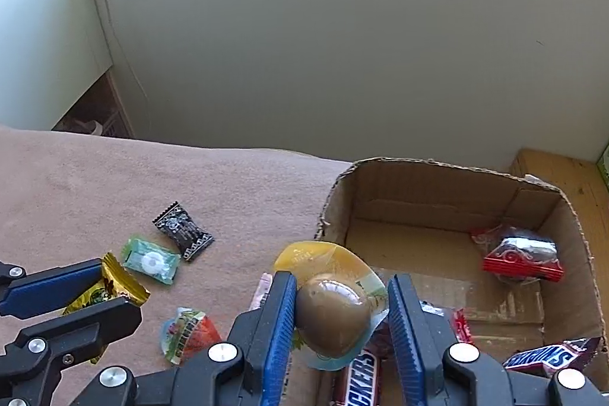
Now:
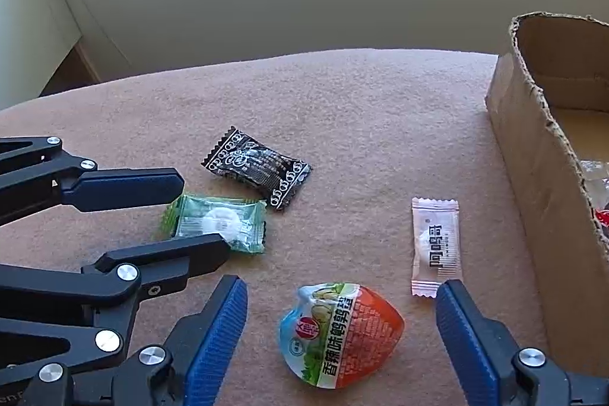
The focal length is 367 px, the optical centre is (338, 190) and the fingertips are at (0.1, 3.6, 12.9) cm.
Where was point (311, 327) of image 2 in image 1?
[175, 329]
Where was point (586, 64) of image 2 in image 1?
[435, 195]
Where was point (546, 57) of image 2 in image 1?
[391, 188]
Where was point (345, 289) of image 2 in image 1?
[198, 314]
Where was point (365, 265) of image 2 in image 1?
[221, 306]
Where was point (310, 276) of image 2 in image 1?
[190, 303]
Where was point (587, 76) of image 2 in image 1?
[436, 203]
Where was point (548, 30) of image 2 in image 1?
[389, 170]
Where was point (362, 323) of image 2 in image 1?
[198, 334]
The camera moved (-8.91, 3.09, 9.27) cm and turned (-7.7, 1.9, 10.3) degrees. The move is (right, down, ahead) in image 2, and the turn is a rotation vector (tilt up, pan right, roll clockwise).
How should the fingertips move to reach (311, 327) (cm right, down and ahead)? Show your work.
In image 1: (175, 329)
Lens distortion: too large to triangulate
Depth: about 12.5 cm
Right of the camera: about -1.0 cm
Down from the camera: about 4.9 cm
Offset = (right, down, depth) - fingertips = (-1.0, 4.9, 12.5) - (0.1, 3.6, 12.9) = (-1.1, 1.3, -0.4) cm
If I closed now, would that point be between the fingertips? maybe
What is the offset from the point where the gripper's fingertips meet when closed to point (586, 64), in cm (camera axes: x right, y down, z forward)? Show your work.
In image 1: (435, 195)
Lens distortion: too large to triangulate
Depth: about 17.1 cm
Right of the camera: about 14.6 cm
Down from the camera: about -7.4 cm
Offset = (right, down, depth) - fingertips = (14.6, -7.4, 17.1) - (0.1, 3.6, 12.9) = (14.5, -11.0, 4.2) cm
If I closed now, would that point be between the fingertips? no
